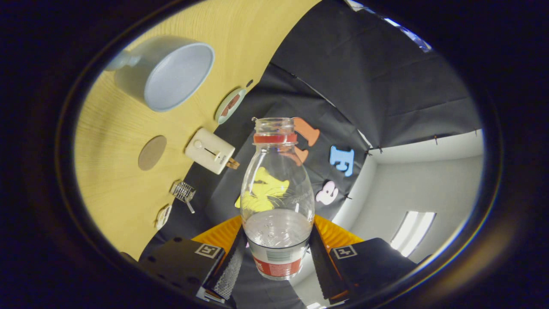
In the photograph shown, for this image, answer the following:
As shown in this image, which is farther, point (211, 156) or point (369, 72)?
point (369, 72)

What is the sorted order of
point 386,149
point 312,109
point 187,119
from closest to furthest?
point 187,119, point 312,109, point 386,149

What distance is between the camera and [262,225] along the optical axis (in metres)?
0.092

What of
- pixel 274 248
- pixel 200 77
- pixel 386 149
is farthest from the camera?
pixel 386 149

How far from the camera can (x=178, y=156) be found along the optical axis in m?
0.442

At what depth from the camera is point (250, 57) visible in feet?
1.233

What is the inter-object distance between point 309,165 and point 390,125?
2.922ft

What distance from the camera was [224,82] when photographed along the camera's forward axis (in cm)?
39.6

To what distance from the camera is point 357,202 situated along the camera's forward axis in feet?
4.983

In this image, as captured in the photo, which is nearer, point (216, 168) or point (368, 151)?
point (216, 168)

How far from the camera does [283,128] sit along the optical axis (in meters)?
0.093

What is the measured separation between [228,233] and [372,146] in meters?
1.726

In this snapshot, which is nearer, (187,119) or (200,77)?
(200,77)

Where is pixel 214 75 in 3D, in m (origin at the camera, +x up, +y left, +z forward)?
(0.265, 0.176, 0.291)

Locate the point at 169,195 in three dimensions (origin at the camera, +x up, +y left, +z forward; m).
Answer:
(-0.216, 0.569, 0.543)

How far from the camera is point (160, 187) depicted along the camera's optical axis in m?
0.382

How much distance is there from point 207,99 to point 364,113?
1192 mm

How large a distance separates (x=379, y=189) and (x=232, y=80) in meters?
2.133

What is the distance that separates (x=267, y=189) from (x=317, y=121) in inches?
44.06

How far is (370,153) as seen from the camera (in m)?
1.522

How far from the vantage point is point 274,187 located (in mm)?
92

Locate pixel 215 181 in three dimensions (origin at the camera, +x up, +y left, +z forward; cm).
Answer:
(-15.7, 38.8, 80.2)

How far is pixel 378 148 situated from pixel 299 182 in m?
1.719
